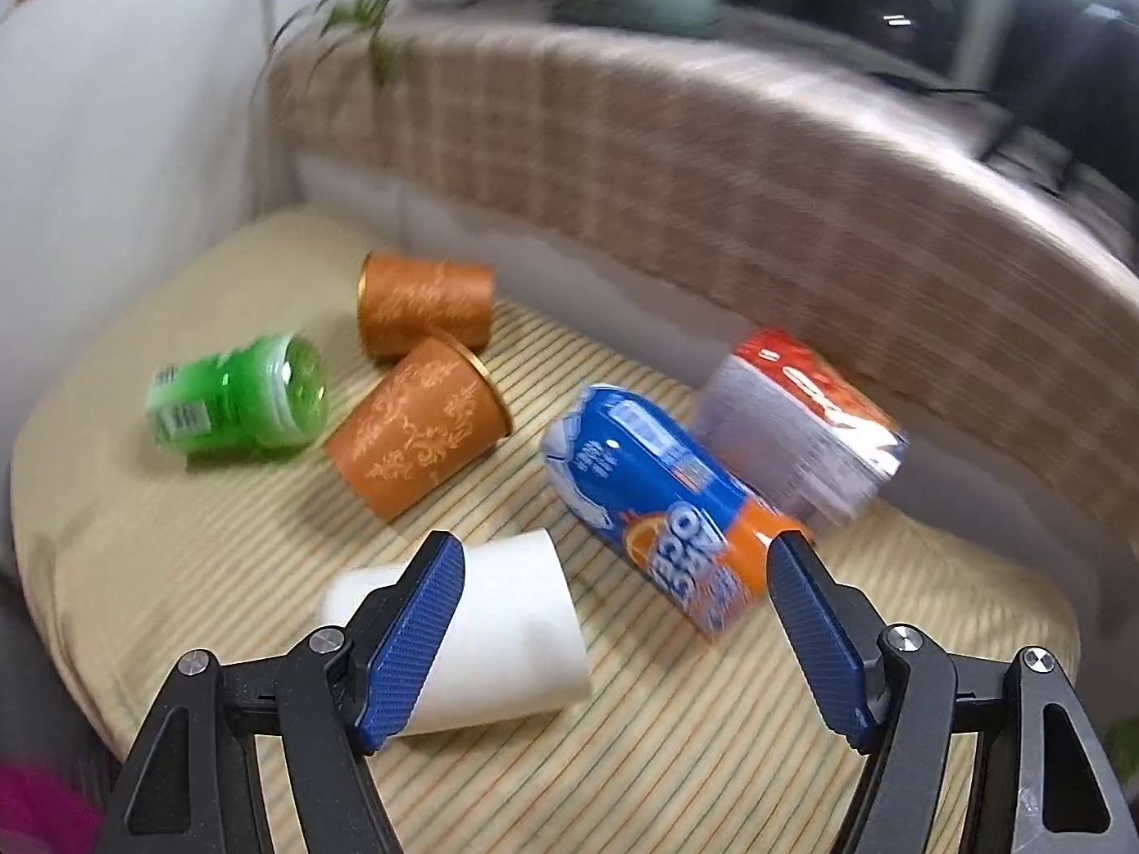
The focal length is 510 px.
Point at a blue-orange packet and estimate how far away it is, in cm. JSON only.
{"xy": [666, 506], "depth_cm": 20.2}
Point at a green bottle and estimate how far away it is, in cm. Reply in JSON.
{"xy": [233, 402], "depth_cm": 21.9}
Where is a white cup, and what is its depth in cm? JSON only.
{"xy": [495, 626], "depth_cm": 15.0}
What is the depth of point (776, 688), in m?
0.202
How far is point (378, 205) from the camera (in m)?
0.424
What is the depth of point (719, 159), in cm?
23.3
